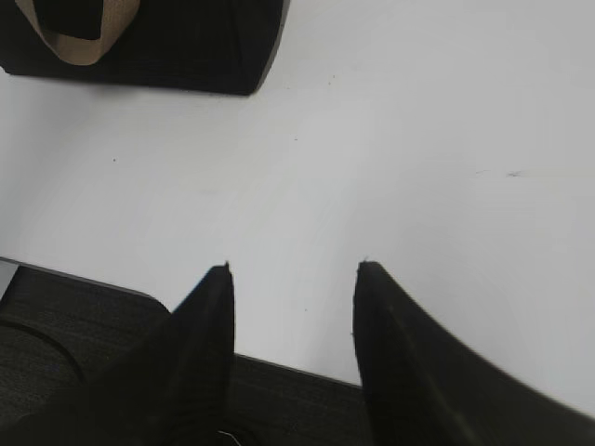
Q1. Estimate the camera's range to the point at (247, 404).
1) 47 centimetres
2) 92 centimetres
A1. 2) 92 centimetres

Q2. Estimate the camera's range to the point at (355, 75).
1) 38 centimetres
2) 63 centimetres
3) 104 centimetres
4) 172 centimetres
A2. 1) 38 centimetres

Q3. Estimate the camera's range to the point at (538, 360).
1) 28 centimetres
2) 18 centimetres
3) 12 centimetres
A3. 1) 28 centimetres

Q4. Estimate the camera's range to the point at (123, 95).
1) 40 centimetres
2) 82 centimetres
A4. 1) 40 centimetres

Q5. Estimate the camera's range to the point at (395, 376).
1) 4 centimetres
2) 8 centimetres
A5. 2) 8 centimetres

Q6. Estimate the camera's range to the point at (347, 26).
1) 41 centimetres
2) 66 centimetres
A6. 1) 41 centimetres

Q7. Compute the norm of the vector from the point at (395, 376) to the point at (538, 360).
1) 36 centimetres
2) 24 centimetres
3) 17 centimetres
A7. 2) 24 centimetres

